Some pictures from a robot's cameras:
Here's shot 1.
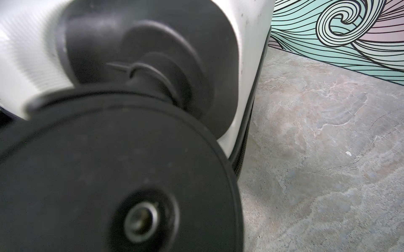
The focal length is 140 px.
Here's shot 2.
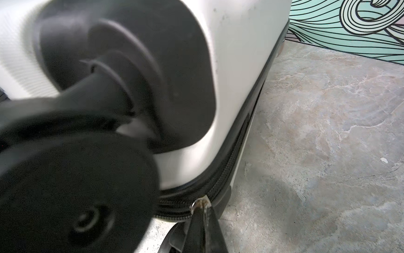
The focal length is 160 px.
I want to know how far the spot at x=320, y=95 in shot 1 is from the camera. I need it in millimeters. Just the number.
334

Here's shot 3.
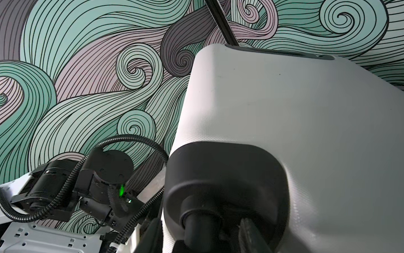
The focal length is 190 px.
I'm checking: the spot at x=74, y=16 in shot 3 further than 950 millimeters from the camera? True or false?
False.

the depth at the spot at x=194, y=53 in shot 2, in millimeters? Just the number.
70

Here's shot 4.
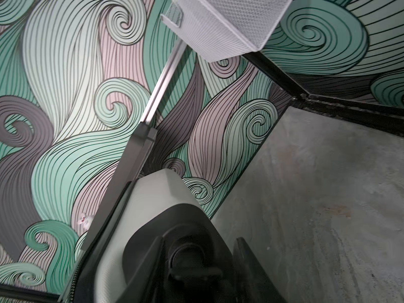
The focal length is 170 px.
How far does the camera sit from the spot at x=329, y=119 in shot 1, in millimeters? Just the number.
293

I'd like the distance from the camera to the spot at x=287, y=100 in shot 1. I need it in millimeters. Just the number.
328

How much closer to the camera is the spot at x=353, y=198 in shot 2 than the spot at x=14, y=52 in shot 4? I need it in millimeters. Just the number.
194

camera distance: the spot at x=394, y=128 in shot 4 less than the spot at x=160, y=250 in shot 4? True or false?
False.

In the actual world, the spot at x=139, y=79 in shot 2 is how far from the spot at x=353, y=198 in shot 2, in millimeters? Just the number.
289

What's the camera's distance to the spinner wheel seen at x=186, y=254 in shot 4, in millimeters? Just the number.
81

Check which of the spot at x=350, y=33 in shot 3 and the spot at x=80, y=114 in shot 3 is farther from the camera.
spot at x=80, y=114 in shot 3

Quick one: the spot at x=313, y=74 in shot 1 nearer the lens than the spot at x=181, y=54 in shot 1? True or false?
False.

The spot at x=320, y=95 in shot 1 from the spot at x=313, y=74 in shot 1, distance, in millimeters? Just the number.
75

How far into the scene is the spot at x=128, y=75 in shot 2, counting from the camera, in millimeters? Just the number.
62

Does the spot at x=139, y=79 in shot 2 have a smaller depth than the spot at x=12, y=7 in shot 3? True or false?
True.

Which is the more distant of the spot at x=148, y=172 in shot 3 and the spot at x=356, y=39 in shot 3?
spot at x=148, y=172 in shot 3

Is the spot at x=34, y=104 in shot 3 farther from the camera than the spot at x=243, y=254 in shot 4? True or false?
True.

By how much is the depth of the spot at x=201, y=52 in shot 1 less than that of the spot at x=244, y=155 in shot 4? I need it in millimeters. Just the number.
572

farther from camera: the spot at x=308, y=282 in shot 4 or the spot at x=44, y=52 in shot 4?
spot at x=44, y=52 in shot 4

